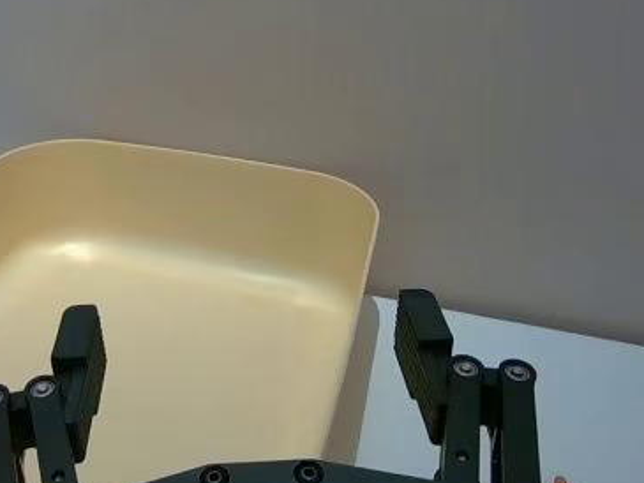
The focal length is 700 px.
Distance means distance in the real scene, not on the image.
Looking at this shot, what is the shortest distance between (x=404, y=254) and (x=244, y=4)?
0.191 metres

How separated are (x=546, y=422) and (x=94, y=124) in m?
0.332

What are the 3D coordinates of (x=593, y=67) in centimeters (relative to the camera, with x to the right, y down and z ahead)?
(14.8, -9.6, 39.2)

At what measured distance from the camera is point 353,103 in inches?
16.60

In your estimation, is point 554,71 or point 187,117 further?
point 187,117

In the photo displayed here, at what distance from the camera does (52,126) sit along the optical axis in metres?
0.464

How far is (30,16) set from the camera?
16.77 inches

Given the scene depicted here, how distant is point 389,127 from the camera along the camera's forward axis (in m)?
0.426

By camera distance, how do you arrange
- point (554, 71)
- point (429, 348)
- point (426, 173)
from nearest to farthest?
point (429, 348) → point (554, 71) → point (426, 173)

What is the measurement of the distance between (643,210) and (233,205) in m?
0.245

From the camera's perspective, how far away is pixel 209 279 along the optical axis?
46.6 centimetres

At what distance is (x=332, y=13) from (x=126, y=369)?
237 millimetres

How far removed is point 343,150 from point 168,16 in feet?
0.452

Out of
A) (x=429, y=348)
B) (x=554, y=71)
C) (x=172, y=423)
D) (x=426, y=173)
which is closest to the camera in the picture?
(x=429, y=348)

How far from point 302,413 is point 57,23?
0.287 m

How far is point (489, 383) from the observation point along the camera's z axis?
160 millimetres

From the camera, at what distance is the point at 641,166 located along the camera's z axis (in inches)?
16.31

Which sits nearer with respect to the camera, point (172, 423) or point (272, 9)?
point (172, 423)

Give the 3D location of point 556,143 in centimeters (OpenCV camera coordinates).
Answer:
(13.5, -5.7, 41.5)

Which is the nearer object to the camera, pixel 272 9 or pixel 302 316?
pixel 272 9

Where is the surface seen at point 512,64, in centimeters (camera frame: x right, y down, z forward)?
(10.7, -10.0, 39.7)

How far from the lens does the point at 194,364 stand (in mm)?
402

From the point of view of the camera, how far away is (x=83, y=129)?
18.14 inches
